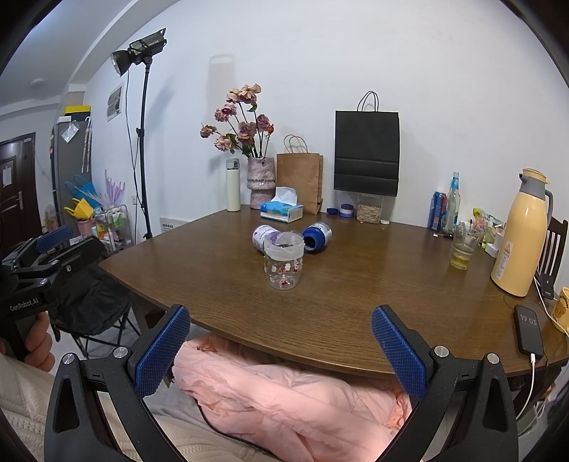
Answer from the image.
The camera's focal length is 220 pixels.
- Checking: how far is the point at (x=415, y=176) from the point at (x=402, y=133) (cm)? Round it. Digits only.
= 19
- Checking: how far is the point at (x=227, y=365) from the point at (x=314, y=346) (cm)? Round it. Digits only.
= 14
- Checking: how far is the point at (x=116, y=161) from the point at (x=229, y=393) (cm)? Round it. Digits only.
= 221
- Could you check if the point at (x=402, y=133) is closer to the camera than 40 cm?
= No.
